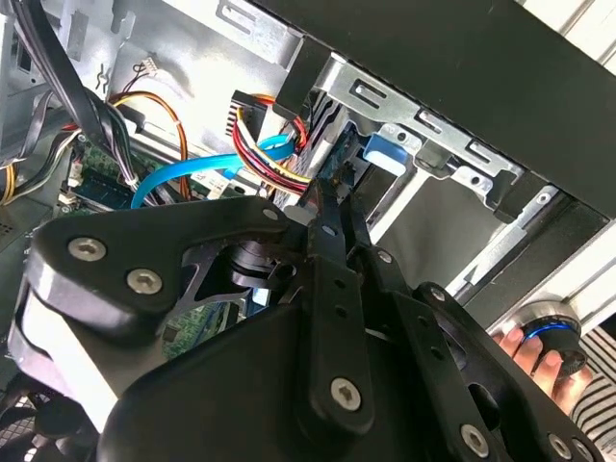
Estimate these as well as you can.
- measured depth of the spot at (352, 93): 12 cm.
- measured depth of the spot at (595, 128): 12 cm.
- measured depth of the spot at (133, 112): 29 cm.
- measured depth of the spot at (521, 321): 39 cm.
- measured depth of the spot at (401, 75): 12 cm.
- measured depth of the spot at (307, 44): 12 cm.
